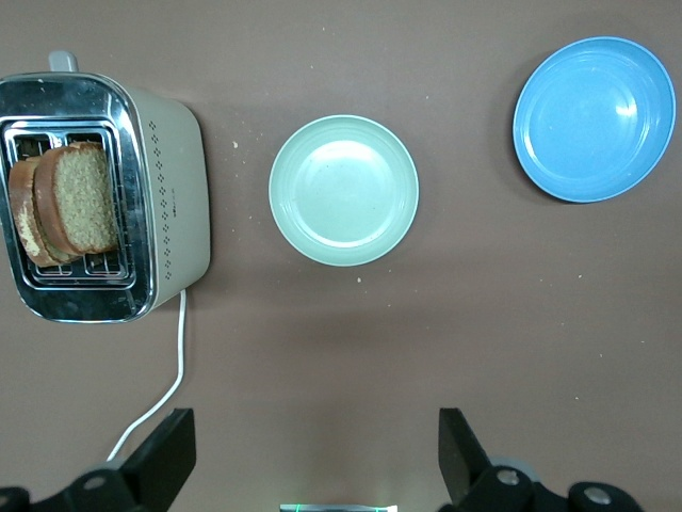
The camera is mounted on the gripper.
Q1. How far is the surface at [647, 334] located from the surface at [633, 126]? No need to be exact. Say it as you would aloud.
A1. Thirty centimetres

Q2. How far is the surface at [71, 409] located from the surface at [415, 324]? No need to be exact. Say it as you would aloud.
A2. Fifty-seven centimetres

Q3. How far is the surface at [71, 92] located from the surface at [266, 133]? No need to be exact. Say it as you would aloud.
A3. Twenty-three centimetres

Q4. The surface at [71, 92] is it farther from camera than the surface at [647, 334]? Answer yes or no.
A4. No

